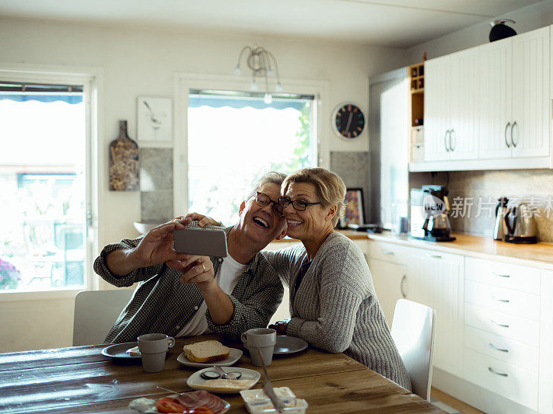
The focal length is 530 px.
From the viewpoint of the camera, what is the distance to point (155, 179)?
4432mm

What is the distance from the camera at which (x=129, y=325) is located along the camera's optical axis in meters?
1.95

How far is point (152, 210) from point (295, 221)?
2753 millimetres

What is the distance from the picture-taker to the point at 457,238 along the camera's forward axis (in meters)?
4.00

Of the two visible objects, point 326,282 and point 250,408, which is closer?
point 250,408

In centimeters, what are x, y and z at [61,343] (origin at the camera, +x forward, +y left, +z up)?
(424, 169, -108)

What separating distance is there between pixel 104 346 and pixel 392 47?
167 inches

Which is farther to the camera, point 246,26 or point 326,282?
point 246,26

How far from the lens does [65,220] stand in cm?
442

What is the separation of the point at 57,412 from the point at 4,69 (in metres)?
3.62

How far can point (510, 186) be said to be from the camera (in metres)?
3.93

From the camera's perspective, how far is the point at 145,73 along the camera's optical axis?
440 cm

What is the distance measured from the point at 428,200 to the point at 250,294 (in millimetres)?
2402

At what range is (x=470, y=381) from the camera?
3.33 meters

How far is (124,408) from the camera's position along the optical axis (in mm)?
1221

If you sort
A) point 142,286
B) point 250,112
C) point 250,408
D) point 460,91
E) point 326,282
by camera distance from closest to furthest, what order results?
point 250,408 < point 326,282 < point 142,286 < point 460,91 < point 250,112

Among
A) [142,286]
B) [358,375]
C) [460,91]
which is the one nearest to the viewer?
[358,375]

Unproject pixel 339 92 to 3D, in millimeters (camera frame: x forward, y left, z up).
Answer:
(4953, -586, 1063)

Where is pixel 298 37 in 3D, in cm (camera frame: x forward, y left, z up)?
(469, -19, 149)

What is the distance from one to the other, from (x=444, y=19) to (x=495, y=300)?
2.25 m

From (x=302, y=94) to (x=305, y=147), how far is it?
494mm

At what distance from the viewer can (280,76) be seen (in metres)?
4.74

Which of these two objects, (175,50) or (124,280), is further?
(175,50)
